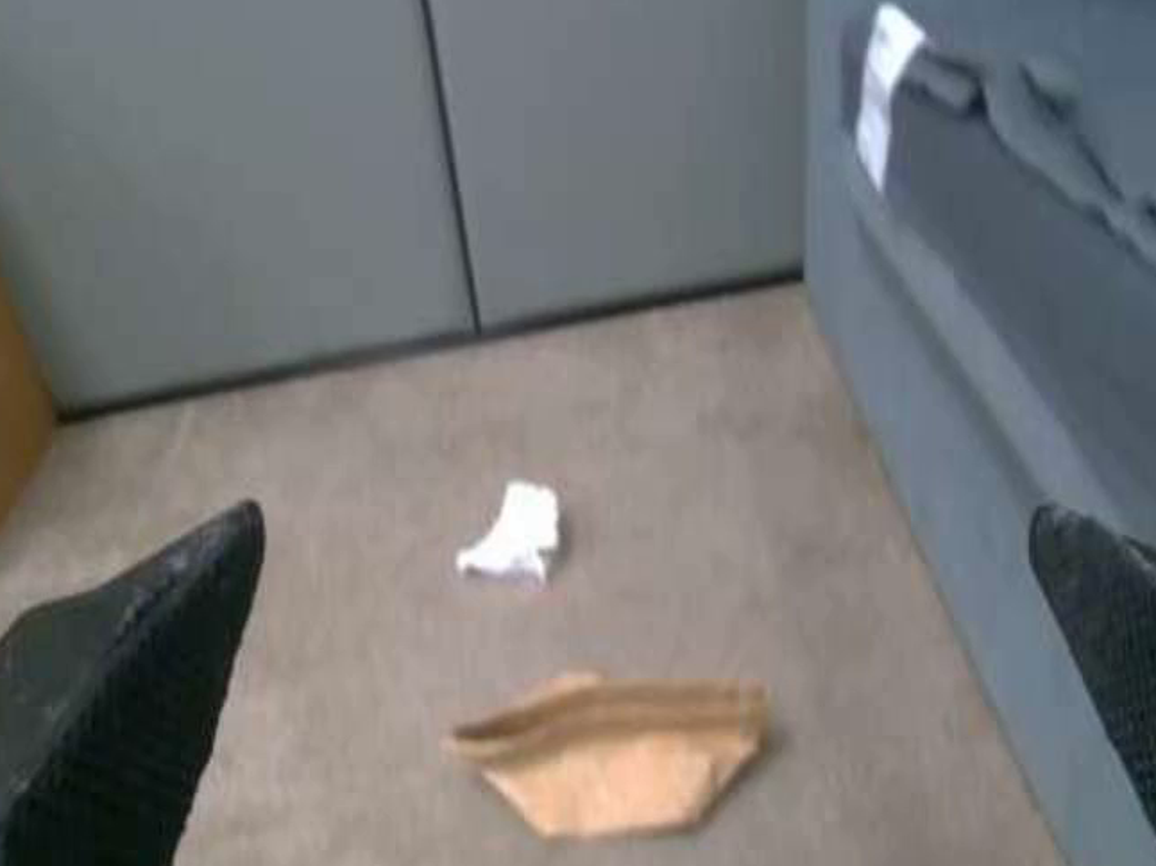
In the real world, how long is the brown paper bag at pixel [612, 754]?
That's around 21.6 centimetres.
